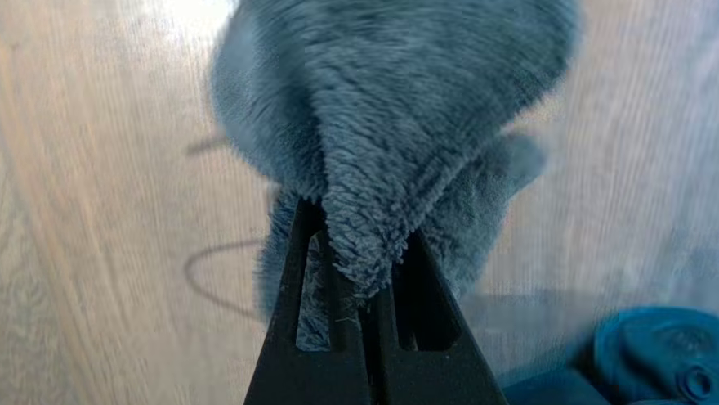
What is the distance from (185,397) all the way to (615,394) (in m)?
0.455

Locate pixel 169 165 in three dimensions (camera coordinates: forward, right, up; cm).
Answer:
(47.8, -17.6, 3.4)

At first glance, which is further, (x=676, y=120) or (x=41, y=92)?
(x=676, y=120)

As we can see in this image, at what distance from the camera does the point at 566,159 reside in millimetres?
506

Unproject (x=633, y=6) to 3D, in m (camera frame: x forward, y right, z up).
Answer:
(0.458, 0.219, 0.158)

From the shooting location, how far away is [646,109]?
0.493m

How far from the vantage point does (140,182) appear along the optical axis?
1.582 feet

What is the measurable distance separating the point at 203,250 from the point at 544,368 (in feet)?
1.274

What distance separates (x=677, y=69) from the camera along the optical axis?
18.94 inches

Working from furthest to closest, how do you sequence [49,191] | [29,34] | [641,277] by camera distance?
[641,277] > [49,191] > [29,34]

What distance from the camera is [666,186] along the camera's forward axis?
0.524 m

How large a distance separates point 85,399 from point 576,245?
55.7 centimetres

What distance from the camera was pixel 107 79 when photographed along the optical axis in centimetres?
44.2

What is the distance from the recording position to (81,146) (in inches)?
18.24

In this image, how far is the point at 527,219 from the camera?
20.75 inches

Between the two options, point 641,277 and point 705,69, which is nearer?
point 705,69

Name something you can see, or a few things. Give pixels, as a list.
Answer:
- grey cloth [386,101]

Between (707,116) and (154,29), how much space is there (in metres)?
0.481
